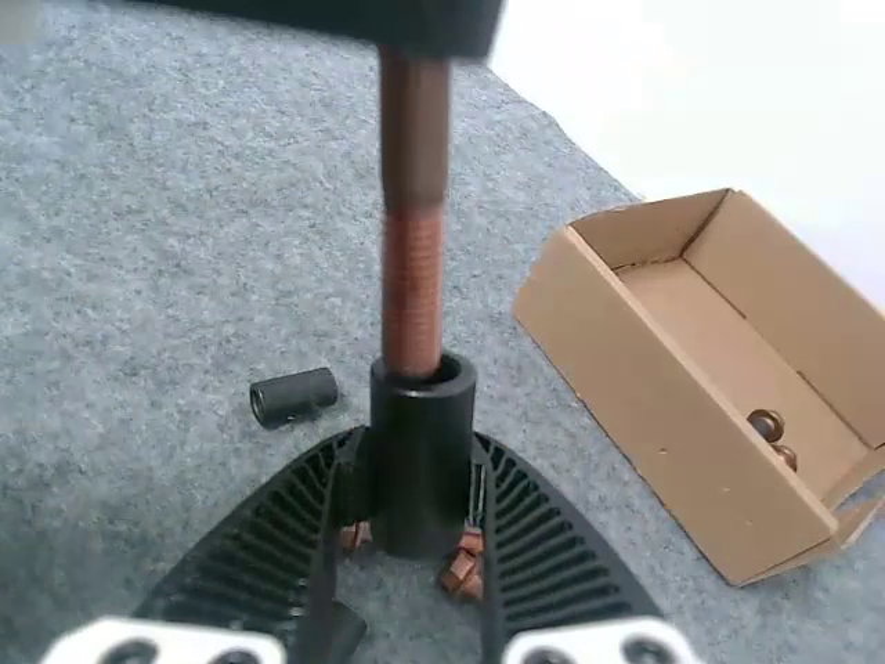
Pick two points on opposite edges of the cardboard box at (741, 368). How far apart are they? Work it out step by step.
Real size ≈ 19.6 cm
Endpoints: (616, 209), (865, 525)
Size in the image = √((865 - 616)² + (525 - 209)²) = 402 px
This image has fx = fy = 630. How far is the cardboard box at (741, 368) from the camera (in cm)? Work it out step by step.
Distance from the camera = focal length × real size / size in the image = 630 × 19.6 / 402 = 30.7 cm
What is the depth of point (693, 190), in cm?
49.0
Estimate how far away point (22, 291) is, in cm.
27.1
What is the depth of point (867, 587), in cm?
33.0
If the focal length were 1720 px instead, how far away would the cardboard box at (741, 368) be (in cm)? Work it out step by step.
Distance from the camera = focal length × real size / size in the image = 1720 × 19.6 / 402 = 83.9 cm
